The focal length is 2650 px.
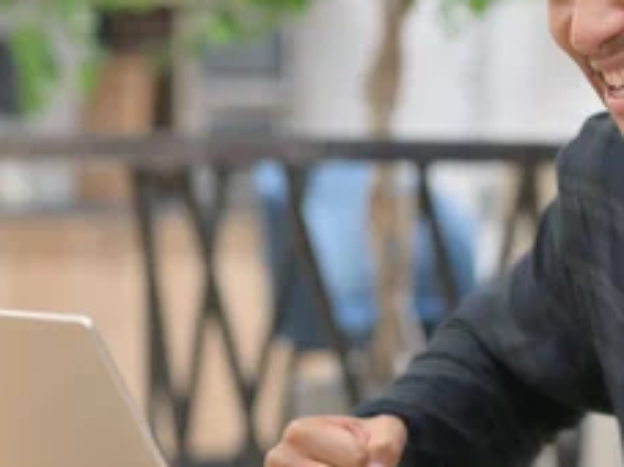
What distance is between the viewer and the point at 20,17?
8422mm

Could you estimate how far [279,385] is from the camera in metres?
8.54

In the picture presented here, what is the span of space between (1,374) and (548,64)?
787 centimetres

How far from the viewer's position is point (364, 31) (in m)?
9.21

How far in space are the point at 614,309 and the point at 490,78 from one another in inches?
295

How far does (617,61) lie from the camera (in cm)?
168

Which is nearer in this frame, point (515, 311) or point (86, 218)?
point (515, 311)

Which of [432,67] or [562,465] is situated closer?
[562,465]

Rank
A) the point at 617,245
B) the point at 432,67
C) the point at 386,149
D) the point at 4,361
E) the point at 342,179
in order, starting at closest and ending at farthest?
the point at 4,361, the point at 617,245, the point at 386,149, the point at 342,179, the point at 432,67

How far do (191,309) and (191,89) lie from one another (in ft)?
3.12

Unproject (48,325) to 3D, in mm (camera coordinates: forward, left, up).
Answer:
(1365, 136, -47)

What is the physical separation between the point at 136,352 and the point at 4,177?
68cm

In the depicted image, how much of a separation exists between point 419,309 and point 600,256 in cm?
481

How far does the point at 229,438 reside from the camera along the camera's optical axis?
8.31 meters

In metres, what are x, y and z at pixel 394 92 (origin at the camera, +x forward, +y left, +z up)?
(4.52, -0.14, 0.24)

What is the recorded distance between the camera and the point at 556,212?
6.50ft

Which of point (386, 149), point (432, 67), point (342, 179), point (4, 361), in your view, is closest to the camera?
point (4, 361)

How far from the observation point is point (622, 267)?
1.87m

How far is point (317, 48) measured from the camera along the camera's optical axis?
362 inches

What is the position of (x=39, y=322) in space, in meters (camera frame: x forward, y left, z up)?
(1.37, 0.14, -0.05)

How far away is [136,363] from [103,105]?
1.13 metres

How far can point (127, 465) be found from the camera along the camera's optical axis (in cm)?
140

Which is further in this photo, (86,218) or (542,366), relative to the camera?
(86,218)
